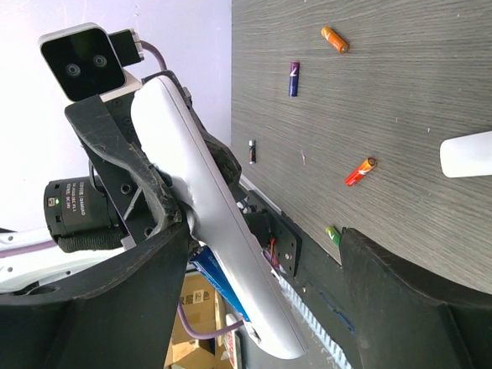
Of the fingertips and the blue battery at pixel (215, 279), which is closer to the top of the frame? The fingertips are nearer the top of the frame than the blue battery at pixel (215, 279).
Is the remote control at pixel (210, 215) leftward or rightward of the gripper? That's left.
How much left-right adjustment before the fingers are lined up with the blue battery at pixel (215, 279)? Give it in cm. 2.2cm to the left, approximately.
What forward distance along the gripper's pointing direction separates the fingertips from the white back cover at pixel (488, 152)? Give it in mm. About 67mm along the axis.
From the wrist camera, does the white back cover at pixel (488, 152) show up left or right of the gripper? The white back cover at pixel (488, 152)? right.
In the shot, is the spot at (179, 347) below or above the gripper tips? The spot at (179, 347) appears below the gripper tips in the shot.
